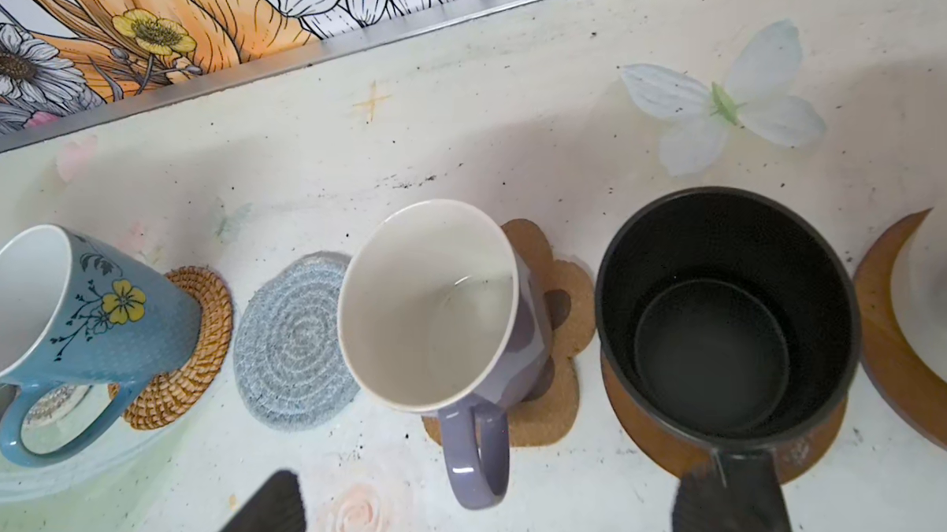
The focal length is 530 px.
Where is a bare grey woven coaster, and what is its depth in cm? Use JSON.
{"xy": [295, 344], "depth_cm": 34.7}
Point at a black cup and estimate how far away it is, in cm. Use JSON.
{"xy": [721, 320], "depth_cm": 25.8}
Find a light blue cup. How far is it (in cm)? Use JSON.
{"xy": [75, 320], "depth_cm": 28.8}
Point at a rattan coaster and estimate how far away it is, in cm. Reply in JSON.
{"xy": [207, 354], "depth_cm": 37.0}
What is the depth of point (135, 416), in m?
0.371
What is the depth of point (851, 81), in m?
0.299
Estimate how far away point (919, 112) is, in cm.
28.0
